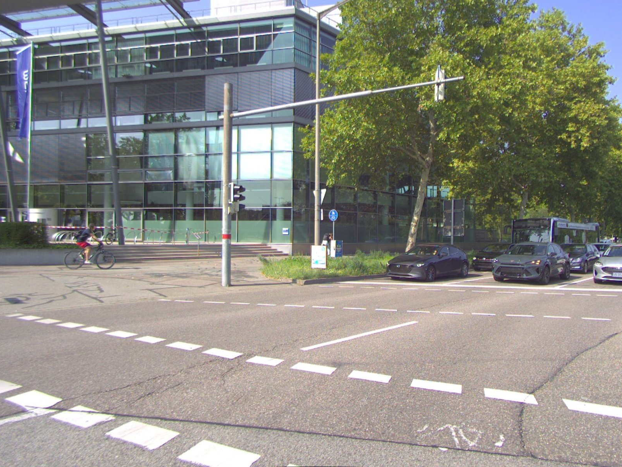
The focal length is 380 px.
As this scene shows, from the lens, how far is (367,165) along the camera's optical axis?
959 inches

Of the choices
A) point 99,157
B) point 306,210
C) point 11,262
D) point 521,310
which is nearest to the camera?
point 521,310

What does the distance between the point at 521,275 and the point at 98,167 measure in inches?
1205

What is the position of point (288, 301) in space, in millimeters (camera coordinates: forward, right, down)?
(9112, -527, 1540)

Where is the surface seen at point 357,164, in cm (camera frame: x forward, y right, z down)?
(2134, 262, -371)

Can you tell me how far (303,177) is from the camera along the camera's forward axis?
28.2 m

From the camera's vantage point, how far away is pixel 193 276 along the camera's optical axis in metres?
13.3

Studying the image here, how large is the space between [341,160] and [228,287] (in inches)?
520

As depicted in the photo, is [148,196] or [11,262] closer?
[11,262]

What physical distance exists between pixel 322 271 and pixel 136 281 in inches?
250

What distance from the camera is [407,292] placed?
1090cm

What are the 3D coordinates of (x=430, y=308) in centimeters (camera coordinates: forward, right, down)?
(839, 265, 158)

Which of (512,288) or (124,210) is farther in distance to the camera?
(124,210)

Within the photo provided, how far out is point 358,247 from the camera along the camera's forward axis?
22.1 metres

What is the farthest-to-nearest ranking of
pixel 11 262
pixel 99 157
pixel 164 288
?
1. pixel 99 157
2. pixel 11 262
3. pixel 164 288

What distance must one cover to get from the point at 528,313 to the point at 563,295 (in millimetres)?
3502

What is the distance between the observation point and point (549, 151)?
26214 mm

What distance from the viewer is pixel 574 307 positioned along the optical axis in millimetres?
8553

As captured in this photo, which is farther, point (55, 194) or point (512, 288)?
point (55, 194)

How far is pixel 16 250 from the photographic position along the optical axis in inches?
676

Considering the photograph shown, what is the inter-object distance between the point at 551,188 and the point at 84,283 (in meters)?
41.1

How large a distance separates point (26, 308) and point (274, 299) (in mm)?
5233

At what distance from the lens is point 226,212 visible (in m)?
12.3
